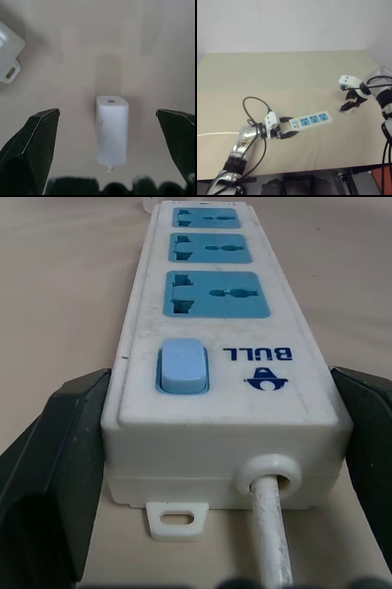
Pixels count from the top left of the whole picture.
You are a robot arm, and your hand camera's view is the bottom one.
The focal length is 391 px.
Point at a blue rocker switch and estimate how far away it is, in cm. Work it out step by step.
Location: (184, 365)
Edge pixels: (158, 366), (208, 366)
Size in the image = 208 - 158 = 50 px
Real size: about 1.2 cm
Depth = focal length * real size / size in the image = 391 * 1.2 / 50 = 9.4 cm
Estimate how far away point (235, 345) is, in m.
0.106
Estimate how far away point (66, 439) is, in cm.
6.8
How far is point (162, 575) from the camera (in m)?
0.095
